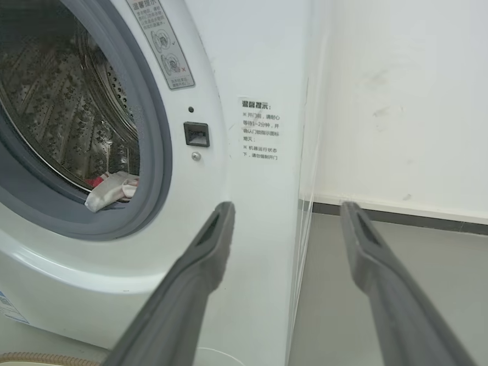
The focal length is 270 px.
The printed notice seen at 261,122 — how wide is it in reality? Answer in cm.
3.4 centimetres.

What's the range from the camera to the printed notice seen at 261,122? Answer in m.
0.212 metres.

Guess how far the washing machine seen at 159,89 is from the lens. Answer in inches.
9.3 inches.

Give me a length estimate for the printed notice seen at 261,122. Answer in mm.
49 millimetres.

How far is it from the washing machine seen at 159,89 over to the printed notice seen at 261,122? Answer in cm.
10.1 centimetres.

